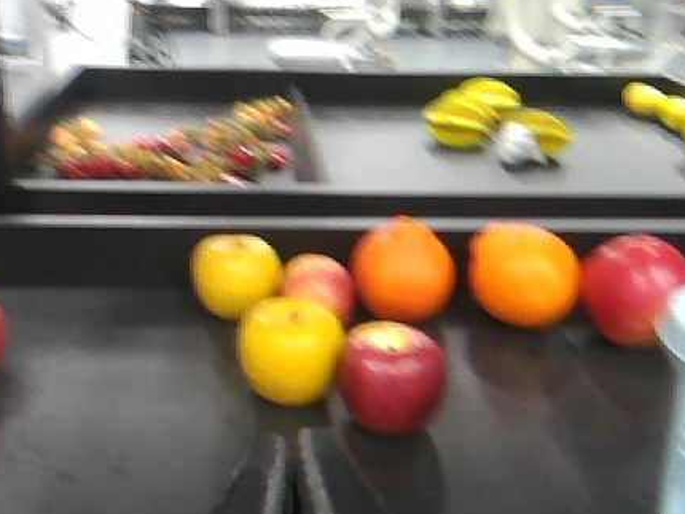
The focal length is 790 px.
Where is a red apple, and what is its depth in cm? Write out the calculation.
Position in the image: (631, 272)
Edges: (600, 330), (659, 239)
Apparent span = √((659 − 600)² + (330 − 239)²) = 108 px
True span ≈ 9.5 cm
Distance = focal length × true span / apparent span = 790 × 9.5 / 108 = 69.5 cm
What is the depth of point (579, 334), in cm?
74.6
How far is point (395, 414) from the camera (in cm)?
56.6
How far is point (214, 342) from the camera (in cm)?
71.2
